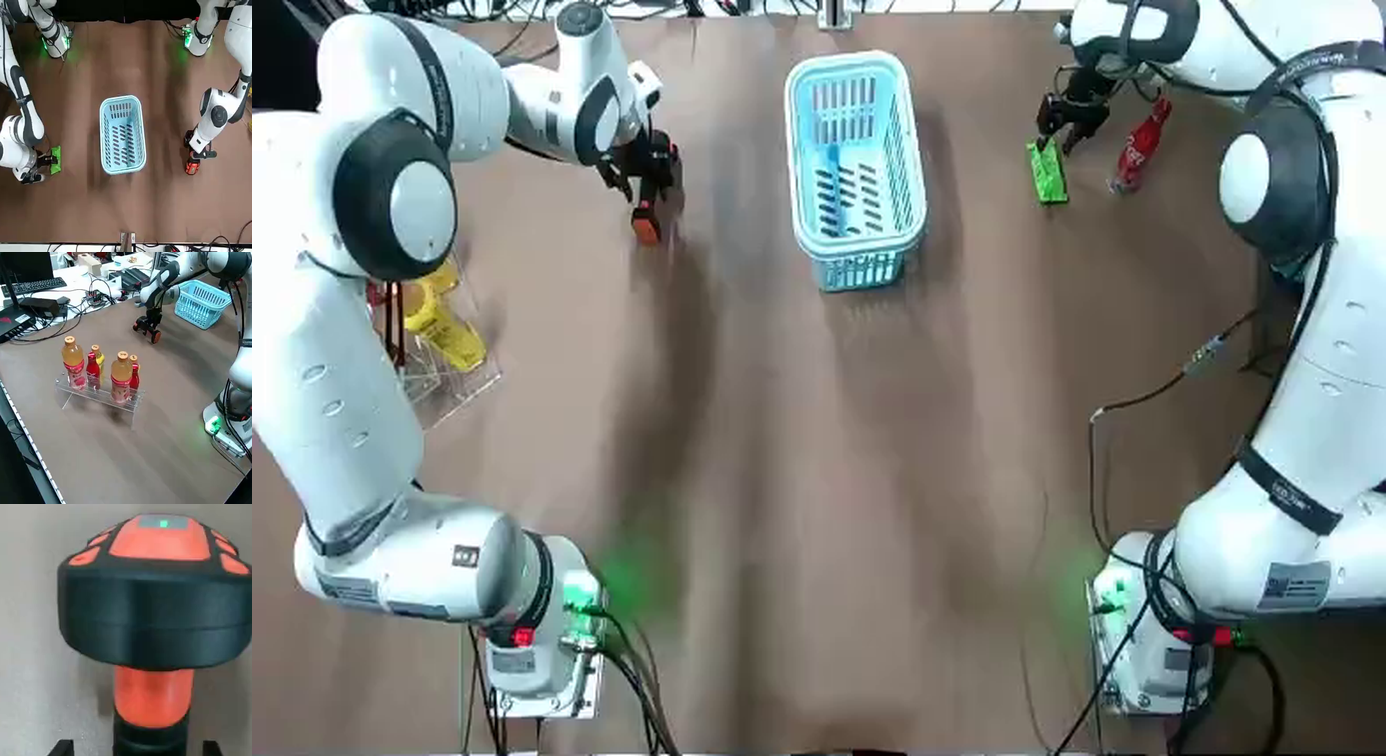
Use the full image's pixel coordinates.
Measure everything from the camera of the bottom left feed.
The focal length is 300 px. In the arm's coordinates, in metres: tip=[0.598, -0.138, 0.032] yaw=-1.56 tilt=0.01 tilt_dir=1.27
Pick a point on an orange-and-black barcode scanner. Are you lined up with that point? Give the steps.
Orange-and-black barcode scanner: at (159, 599)
Spot straight below the gripper: (139, 753)
Gap right in the image ≈ 0.011 m
Gap up in the image ≈ 0.075 m
Image right, in the arm's axes = (cos(yaw), sin(yaw)) = (cos(-1.56), sin(-1.56)) = (0.011, -1.000)
Image up, in the arm's axes = (-sin(yaw), cos(yaw)) = (1.000, 0.011)
Move = gap right × image right + gap up × image up = 0.011 × (0.011, -1.000) + 0.075 × (1.000, 0.011) = (0.075, -0.010) m
New position = tip + move = (0.598, -0.138) + (0.075, -0.010) = (0.673, -0.148) m
Length of the move = √(0.075² + (-0.010)²) = 0.076 m
Lined up (within 0.02 m)? 0.076 ≥ 0.02, so no
